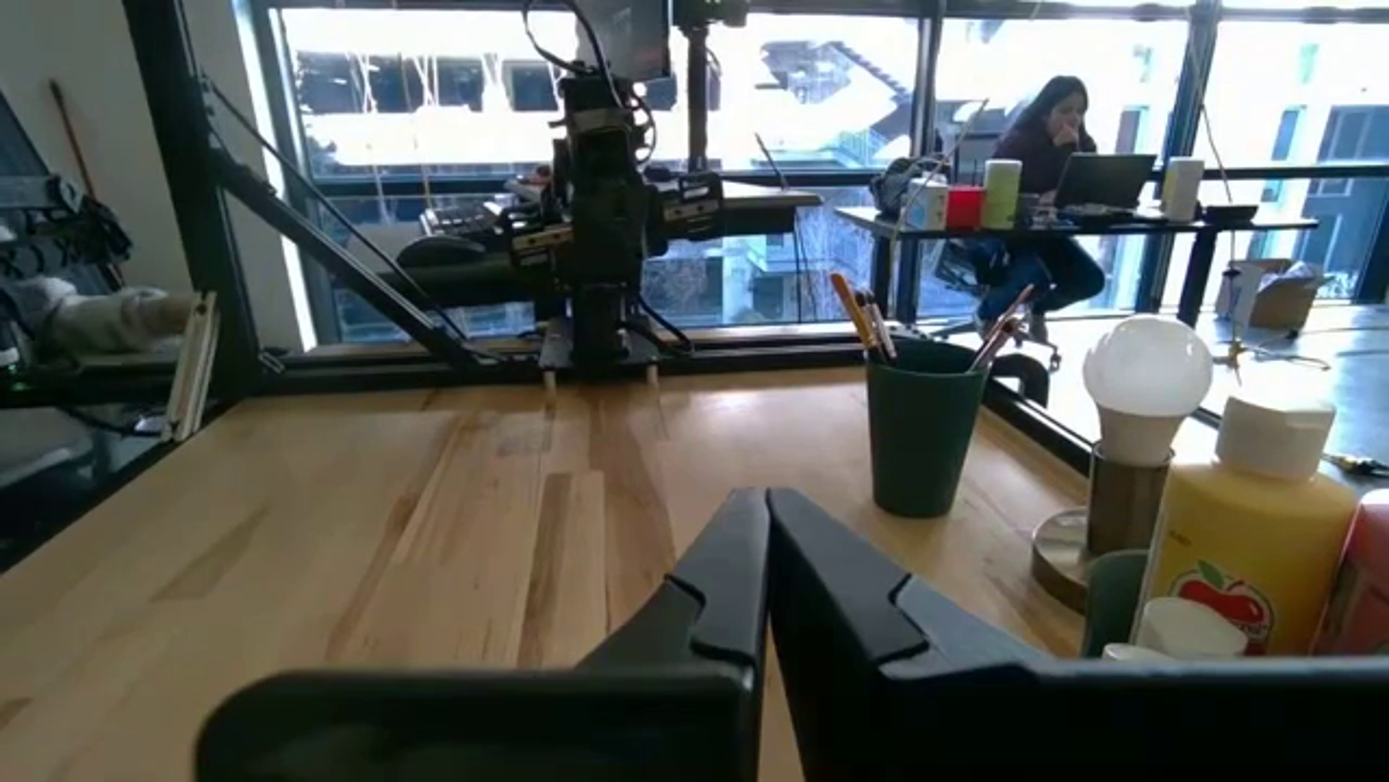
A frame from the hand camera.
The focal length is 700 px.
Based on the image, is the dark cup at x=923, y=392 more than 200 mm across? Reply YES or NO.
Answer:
NO.
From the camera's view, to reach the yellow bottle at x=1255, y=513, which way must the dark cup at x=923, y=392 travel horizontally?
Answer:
right
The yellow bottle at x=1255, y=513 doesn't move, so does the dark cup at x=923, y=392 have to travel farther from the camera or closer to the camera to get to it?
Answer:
closer
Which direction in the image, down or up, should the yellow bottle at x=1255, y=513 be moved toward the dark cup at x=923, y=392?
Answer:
up
